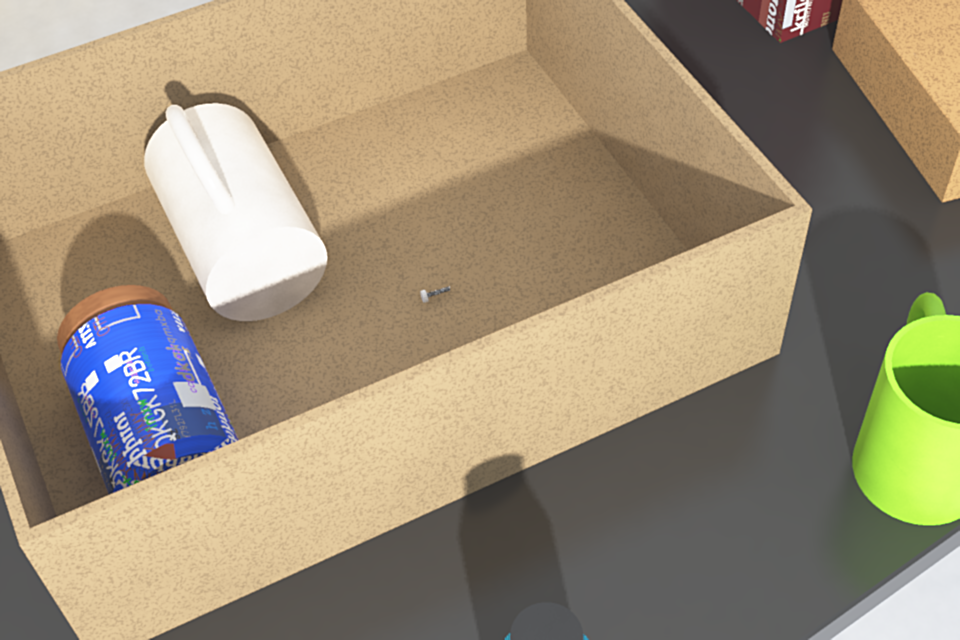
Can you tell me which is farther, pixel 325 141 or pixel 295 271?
pixel 325 141

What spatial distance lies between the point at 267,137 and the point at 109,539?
0.35 metres

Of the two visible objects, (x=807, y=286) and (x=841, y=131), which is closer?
(x=807, y=286)

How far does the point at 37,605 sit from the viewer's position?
68.2 cm

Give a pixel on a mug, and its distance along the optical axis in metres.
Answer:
(233, 212), 0.742 metres

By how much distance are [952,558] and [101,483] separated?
112.1 centimetres

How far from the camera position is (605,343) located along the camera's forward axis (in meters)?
0.67

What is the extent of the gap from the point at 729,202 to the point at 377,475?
244mm

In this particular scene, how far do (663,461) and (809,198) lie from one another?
0.21m

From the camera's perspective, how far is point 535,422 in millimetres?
690

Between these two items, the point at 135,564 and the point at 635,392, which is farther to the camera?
the point at 635,392

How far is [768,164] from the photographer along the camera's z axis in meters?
0.69

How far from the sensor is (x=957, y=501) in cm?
67.4

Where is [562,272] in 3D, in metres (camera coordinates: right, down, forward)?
(0.049, -0.028, 0.799)

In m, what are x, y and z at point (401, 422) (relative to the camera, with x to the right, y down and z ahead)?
(-0.037, 0.048, 0.633)

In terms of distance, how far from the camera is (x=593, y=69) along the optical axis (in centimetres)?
83.1

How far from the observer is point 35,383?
0.76 m

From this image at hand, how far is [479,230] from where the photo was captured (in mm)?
822
